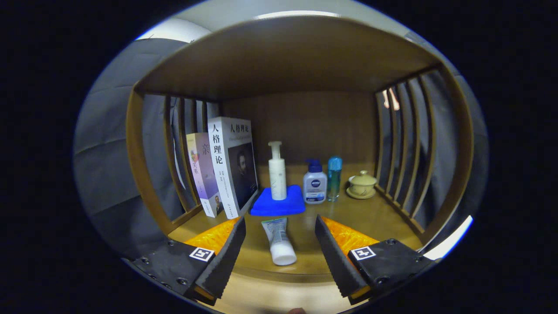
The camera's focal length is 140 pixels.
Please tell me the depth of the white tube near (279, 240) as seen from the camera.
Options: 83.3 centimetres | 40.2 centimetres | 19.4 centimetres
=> 19.4 centimetres
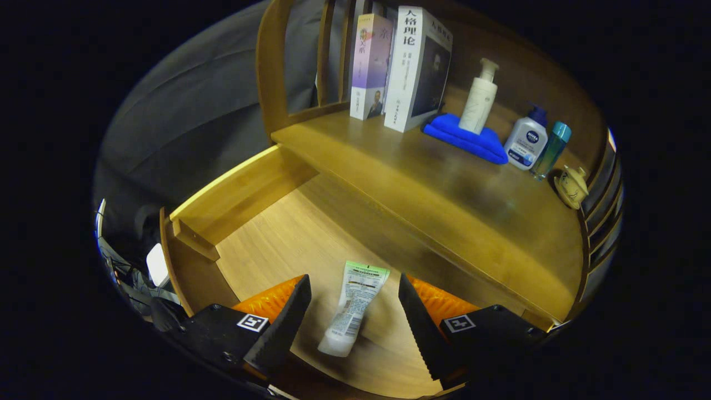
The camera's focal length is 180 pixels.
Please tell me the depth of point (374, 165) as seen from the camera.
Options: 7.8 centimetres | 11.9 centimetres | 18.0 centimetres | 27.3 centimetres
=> 18.0 centimetres
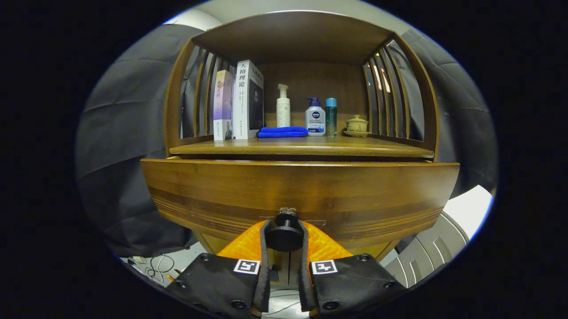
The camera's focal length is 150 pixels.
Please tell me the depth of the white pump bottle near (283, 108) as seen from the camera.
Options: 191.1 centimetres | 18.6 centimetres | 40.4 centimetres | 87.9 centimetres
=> 40.4 centimetres
